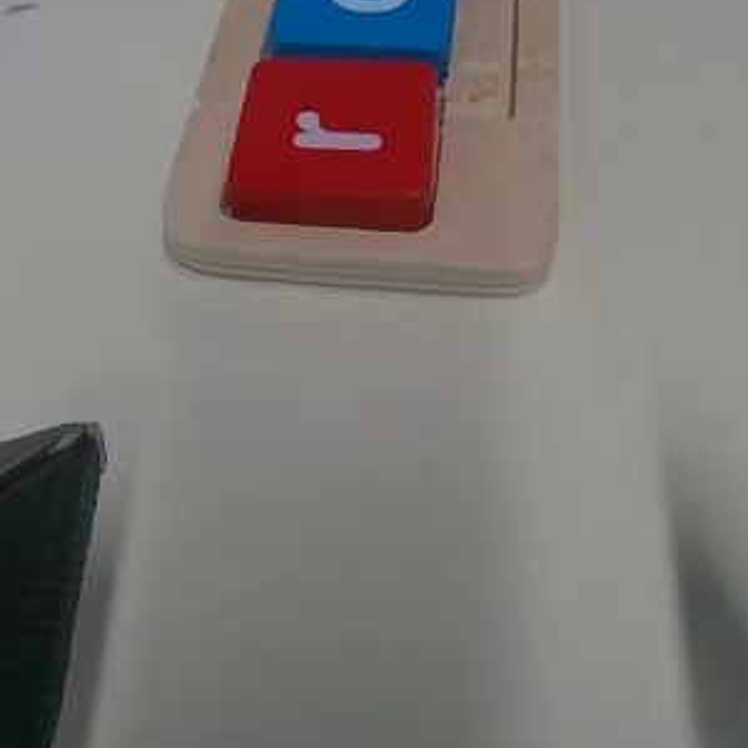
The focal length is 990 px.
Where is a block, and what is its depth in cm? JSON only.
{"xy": [335, 148], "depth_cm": 15.0}
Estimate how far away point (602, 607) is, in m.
0.120
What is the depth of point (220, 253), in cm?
14.7
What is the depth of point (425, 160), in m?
0.148
